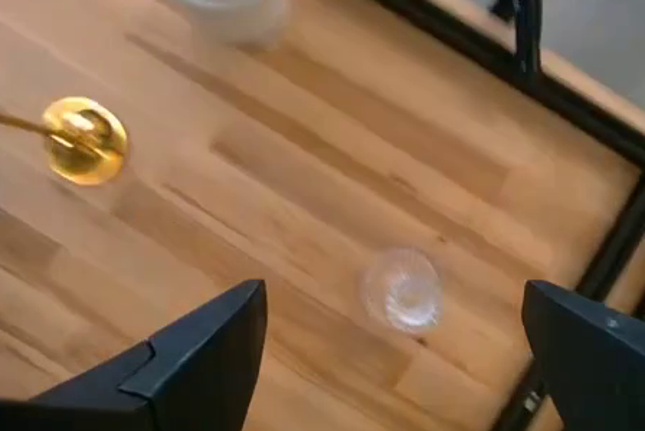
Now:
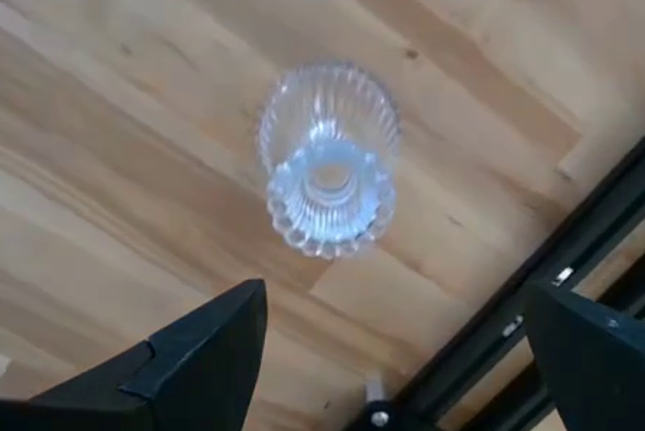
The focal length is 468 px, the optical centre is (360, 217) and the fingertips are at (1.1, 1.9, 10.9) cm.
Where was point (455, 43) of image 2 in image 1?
[465, 233]
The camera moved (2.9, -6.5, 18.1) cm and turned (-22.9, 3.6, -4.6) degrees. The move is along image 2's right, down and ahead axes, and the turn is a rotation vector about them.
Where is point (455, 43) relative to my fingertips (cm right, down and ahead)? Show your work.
Match in image 1: (465, 233)
Lens distortion: small, but the point shifts too little to triangulate reliably
Depth by eye ≈ 22.6 cm
Right of the camera = (x - centre x) * depth / focal length = (455 - 360) * 22.6 / 468 = 4.6 cm
Down from the camera = (y - centre y) * depth / focal length = (43 - 217) * 22.6 / 468 = -8.4 cm
Offset = (right, down, depth) - fingertips = (4.6, -8.4, 22.6) - (1.1, 1.9, 10.9) = (3.5, -10.3, 11.7) cm
Between the fingers? no
